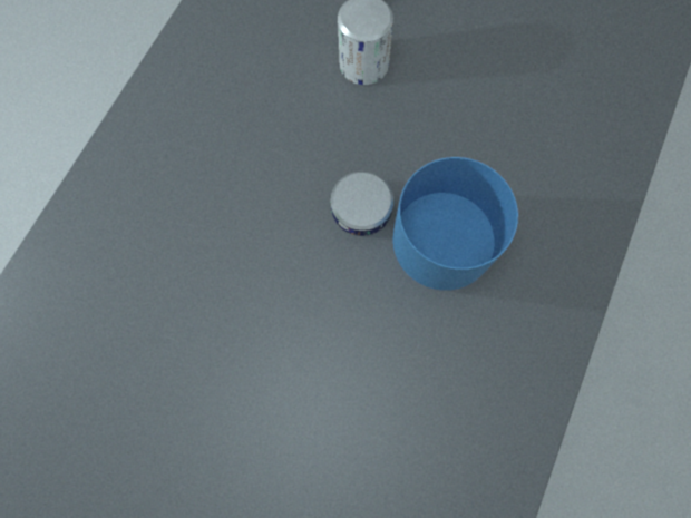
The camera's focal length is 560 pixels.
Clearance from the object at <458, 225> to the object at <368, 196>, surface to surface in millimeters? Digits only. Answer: 10
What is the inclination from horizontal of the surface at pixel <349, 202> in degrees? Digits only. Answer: 0
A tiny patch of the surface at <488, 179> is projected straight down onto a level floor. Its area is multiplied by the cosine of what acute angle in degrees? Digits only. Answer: 90
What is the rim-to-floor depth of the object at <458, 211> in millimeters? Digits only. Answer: 109
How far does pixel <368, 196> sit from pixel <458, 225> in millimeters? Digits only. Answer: 131
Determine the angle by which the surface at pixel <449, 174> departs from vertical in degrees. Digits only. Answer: 0
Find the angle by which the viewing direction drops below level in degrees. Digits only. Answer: 74
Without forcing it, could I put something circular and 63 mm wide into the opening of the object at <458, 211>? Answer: yep
